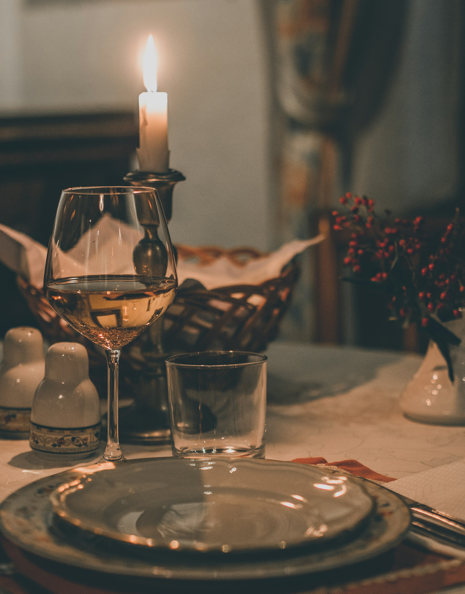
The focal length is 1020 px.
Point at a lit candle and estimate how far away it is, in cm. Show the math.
Pixel: (152, 118)
Edges: (150, 35), (155, 172)
Size in pixels = √((155 − 150)² + (172 − 35)²) = 137 px
Actual size ≈ 11.7 cm
Distance = focal length × actual size / size in pixels = 1020 × 11.7 / 137 = 87.1 cm
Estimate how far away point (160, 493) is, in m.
0.667
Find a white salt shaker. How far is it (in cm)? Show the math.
Pixel: (66, 405)
Edges: (66, 461), (67, 342)
Size in pixels = √((67 − 66)² + (461 − 342)²) = 119 px
Actual size ≈ 9.4 cm
Distance = focal length × actual size / size in pixels = 1020 × 9.4 / 119 = 80.6 cm
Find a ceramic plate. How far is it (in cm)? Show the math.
Pixel: (212, 502)
Edges: (51, 498), (372, 507)
Size in pixels = √((372 − 51)² + (507 − 498)²) = 321 px
Actual size ≈ 20.5 cm
Distance = focal length × actual size / size in pixels = 1020 × 20.5 / 321 = 65.1 cm
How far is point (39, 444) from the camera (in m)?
0.806
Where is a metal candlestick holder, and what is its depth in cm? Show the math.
Pixel: (150, 345)
Edges: (145, 442), (160, 174)
Size in pixels = √((160 − 145)² + (442 − 174)²) = 268 px
Actual size ≈ 23.2 cm
Distance = focal length × actual size / size in pixels = 1020 × 23.2 / 268 = 88.3 cm
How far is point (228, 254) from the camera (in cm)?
114.6
